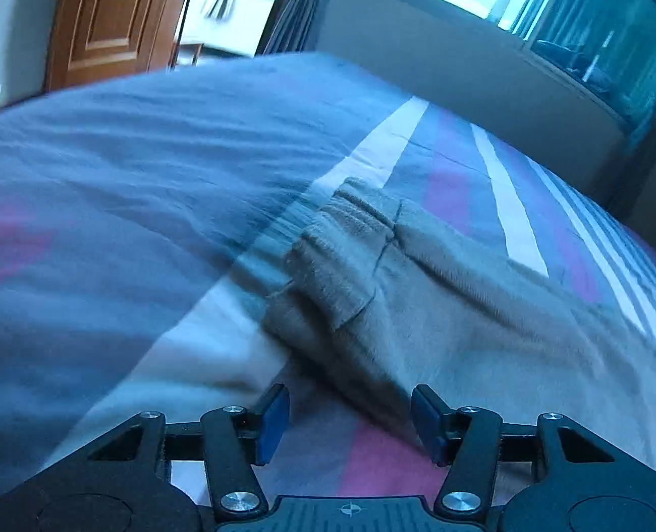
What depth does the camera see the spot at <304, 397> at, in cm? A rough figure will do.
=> 16 centimetres.
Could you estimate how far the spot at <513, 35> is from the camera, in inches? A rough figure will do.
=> 60 inches.
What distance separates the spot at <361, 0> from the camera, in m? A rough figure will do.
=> 1.56 metres.
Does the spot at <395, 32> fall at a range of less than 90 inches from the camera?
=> Yes.
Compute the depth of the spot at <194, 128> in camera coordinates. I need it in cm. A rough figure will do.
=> 33 centimetres.
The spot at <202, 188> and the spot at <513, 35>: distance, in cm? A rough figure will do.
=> 202 centimetres.
